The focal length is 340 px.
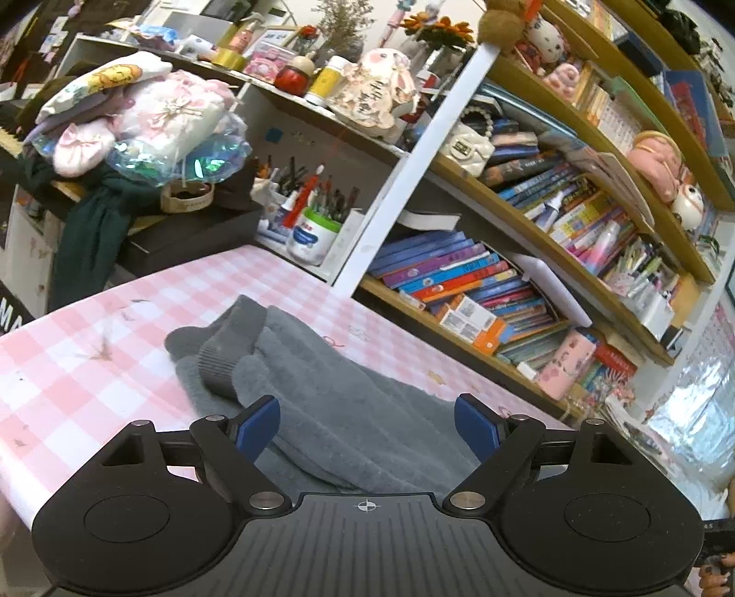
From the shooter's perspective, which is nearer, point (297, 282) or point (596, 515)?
point (596, 515)

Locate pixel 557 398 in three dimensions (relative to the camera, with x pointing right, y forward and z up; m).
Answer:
(0.459, 0.728, -0.199)

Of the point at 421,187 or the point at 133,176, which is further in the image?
the point at 421,187

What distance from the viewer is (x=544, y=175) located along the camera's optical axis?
0.669 metres

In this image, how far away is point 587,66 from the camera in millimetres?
570

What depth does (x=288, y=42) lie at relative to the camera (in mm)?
679

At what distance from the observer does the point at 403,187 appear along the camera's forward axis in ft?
1.976

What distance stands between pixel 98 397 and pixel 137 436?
0.128 meters

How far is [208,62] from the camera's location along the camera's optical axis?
1.871 ft

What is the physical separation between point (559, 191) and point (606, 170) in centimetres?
13.2

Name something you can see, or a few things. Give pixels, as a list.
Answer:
- table [69, 368]

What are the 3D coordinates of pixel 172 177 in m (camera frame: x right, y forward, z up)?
(-0.258, 0.371, 0.183)

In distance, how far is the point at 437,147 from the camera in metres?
0.578

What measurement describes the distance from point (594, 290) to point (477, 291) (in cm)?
31.1

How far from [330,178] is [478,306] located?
470 millimetres

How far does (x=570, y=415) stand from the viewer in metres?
0.759

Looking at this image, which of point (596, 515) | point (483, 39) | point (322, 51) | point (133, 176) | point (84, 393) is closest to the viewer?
point (596, 515)

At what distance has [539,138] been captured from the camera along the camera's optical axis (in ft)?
2.039
